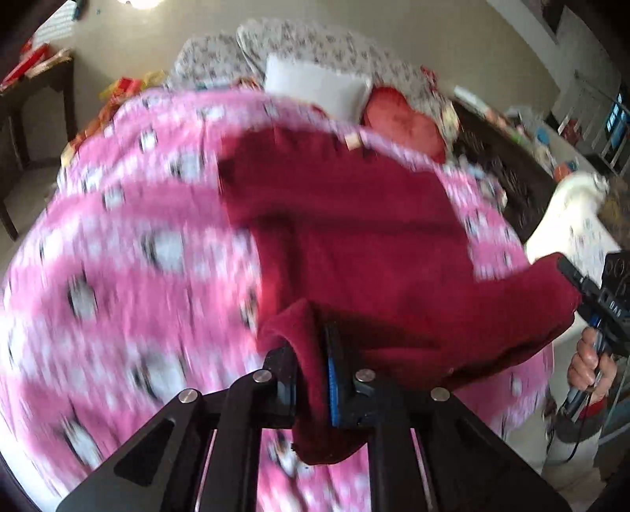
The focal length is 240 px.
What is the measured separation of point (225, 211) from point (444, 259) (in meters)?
0.328

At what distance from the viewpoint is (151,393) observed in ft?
0.498

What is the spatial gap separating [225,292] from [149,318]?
0.280 feet

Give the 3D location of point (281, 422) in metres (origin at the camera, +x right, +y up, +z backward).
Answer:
(-0.011, -0.053, -0.068)

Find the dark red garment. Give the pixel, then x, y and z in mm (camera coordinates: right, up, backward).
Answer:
[347, 236], at (44, 36, -312)

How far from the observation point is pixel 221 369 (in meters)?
0.192

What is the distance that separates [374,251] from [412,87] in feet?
3.267

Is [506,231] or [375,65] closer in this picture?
[506,231]

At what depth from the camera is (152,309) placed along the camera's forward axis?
0.194 metres

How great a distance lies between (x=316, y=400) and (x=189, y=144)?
0.361 meters

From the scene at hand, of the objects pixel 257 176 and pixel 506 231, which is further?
pixel 506 231

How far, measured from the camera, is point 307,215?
302 mm

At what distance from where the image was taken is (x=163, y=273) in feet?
0.712

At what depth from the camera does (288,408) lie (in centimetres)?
6.9

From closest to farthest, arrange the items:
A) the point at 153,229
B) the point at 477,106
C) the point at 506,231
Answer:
the point at 153,229 < the point at 506,231 < the point at 477,106

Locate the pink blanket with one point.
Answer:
(118, 256)

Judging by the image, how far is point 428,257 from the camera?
332 mm

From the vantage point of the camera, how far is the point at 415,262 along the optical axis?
0.320 metres

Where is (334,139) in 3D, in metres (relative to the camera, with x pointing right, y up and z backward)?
(0.037, 0.222, -0.389)
